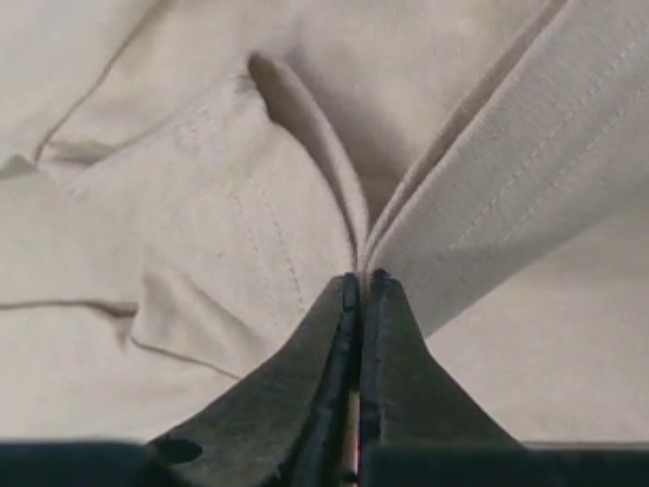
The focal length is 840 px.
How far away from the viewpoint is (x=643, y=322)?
21.3 cm

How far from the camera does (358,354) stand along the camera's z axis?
11.0 cm

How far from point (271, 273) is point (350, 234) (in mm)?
26

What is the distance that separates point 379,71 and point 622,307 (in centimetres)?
8.8

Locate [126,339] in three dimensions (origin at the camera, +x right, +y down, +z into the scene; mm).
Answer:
(-64, 31, 281)

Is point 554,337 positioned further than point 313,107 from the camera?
Yes

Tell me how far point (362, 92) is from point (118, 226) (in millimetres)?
101

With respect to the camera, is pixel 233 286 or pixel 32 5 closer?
pixel 233 286

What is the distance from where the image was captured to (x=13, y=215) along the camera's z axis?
0.282 meters

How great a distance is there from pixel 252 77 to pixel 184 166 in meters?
0.029

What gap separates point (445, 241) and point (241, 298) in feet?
0.244

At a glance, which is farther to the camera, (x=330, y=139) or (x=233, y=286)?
(x=233, y=286)

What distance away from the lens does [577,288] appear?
21.7 cm

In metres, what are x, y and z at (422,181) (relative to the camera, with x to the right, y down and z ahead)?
(0.020, -0.012, 0.166)

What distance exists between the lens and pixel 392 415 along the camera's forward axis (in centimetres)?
8.6

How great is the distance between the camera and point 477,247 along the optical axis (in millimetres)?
166

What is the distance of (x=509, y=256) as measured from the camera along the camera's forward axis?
0.554 feet

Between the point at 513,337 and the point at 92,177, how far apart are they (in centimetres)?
12.5

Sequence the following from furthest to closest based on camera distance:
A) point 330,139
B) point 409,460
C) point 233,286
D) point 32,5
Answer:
point 32,5 → point 233,286 → point 330,139 → point 409,460

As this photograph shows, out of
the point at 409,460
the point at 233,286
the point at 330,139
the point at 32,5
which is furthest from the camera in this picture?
the point at 32,5

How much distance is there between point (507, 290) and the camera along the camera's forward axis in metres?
0.225

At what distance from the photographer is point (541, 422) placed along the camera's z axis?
0.769 feet

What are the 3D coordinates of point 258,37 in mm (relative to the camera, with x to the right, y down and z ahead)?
(-17, -53, 215)
